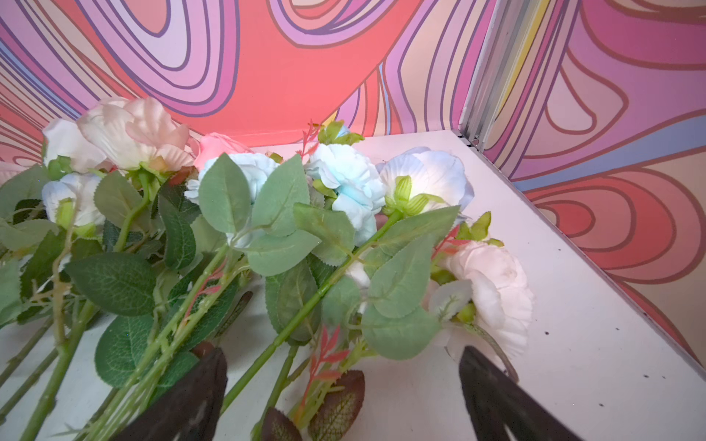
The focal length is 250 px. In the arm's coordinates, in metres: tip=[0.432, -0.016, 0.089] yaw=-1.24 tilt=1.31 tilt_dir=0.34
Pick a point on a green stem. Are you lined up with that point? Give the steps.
Green stem: at (67, 350)
Where the gripper would land if lowered straight down: (338, 400)
Error right in the picture: about -0.169 m
Error up in the picture: about 0.028 m
Picture right, in the arm's axes = (cos(yaw), sin(yaw)) = (cos(-1.24), sin(-1.24)) = (0.325, -0.946)
Picture up, in the arm's axes = (-sin(yaw), cos(yaw)) = (0.946, 0.325)
Move = error right * picture right + error up * picture up = -0.169 * (0.325, -0.946) + 0.028 * (0.946, 0.325) = (-0.028, 0.169) m
Target = tip + move = (0.432, -0.016) + (-0.028, 0.169) = (0.404, 0.153) m
Length of the move = sqrt((-0.028)^2 + 0.169^2) = 0.171 m
Lined up (within 0.02 m)? 0.171 >= 0.02, so no
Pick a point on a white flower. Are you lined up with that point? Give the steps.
White flower: at (344, 169)
Where the gripper would land if lowered straight down: (338, 400)
Error right in the picture: about 0.005 m
Error up in the picture: about 0.108 m
Picture right, in the arm's axes = (cos(yaw), sin(yaw)) = (cos(-1.24), sin(-1.24)) = (0.325, -0.946)
Picture up, in the arm's axes = (-sin(yaw), cos(yaw)) = (0.946, 0.325)
Move = error right * picture right + error up * picture up = 0.005 * (0.325, -0.946) + 0.108 * (0.946, 0.325) = (0.104, 0.030) m
Target = tip + move = (0.432, -0.016) + (0.104, 0.030) = (0.536, 0.014) m
Length of the move = sqrt(0.104^2 + 0.030^2) = 0.108 m
Lined up (within 0.02 m)? 0.108 >= 0.02, so no
